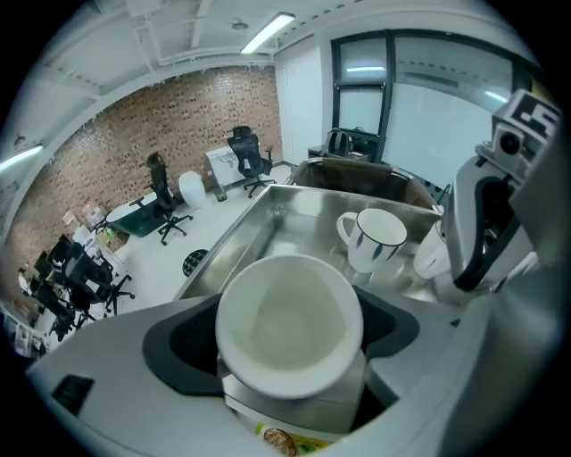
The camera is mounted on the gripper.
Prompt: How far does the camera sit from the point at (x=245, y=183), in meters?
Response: About 2.712 meters.

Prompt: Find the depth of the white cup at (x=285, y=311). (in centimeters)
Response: Its depth is about 9.6 centimeters.

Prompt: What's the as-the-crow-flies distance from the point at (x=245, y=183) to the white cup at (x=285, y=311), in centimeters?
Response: Best guess: 292.4 centimeters.

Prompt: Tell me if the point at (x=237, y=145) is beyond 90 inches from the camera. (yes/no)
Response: No.

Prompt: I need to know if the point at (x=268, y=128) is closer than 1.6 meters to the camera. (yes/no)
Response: No.

